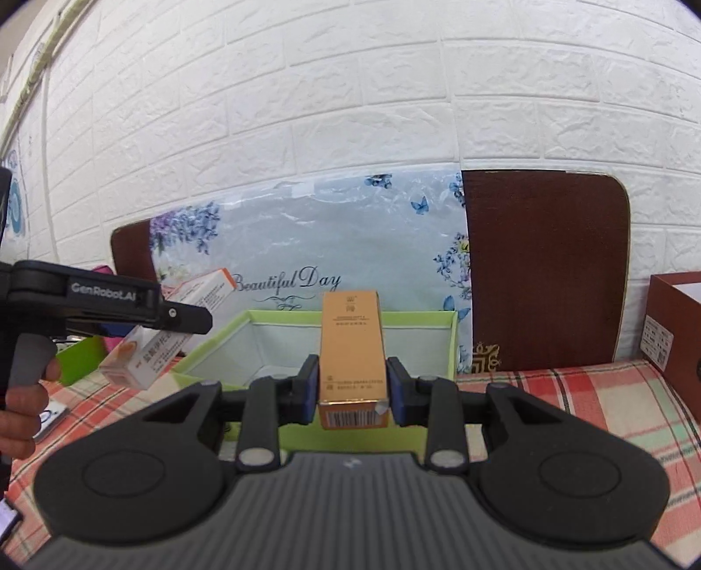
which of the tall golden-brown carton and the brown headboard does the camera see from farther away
Looks like the brown headboard.
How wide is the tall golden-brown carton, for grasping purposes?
My estimate is 0.027 meters.
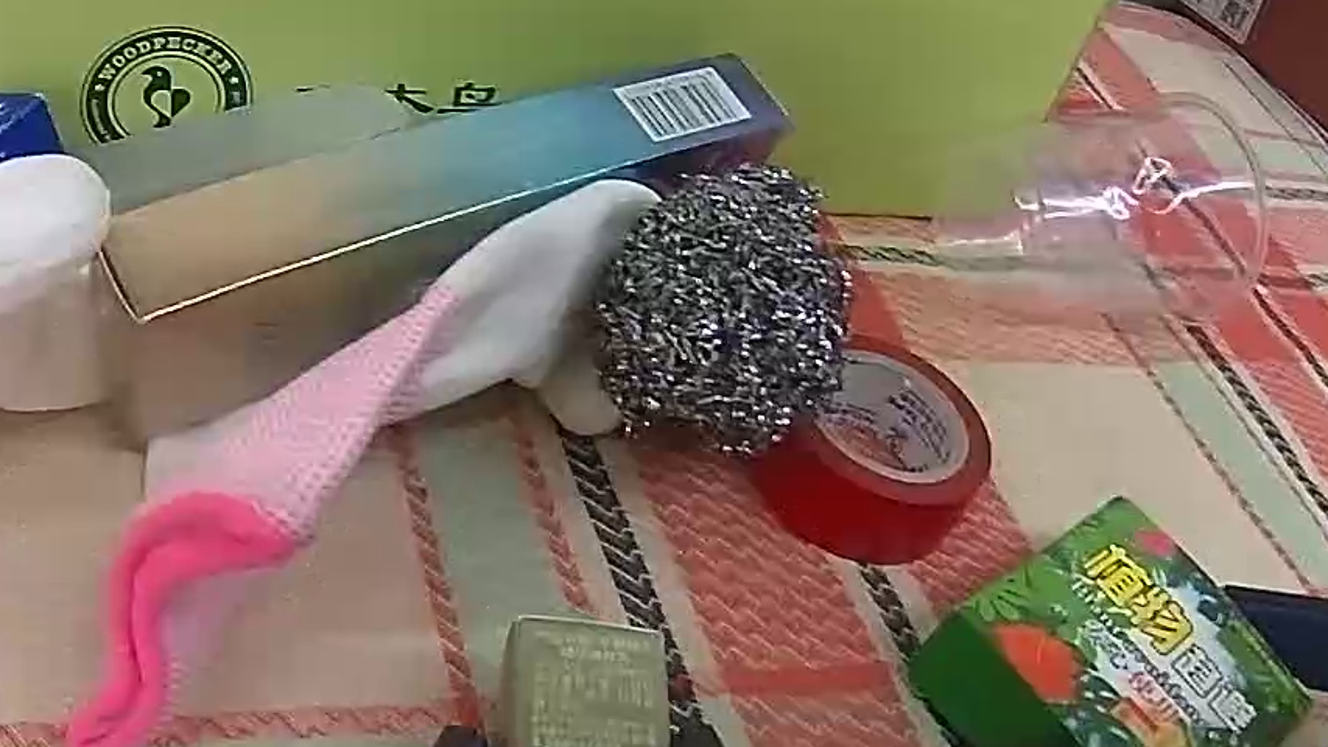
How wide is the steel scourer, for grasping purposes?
My estimate is 0.046 meters.
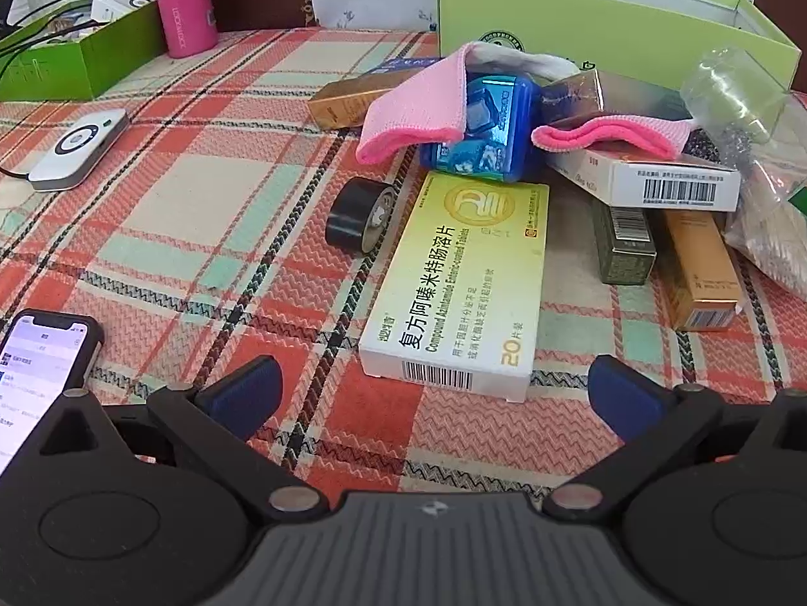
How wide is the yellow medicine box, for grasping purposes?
My estimate is 0.065 meters.
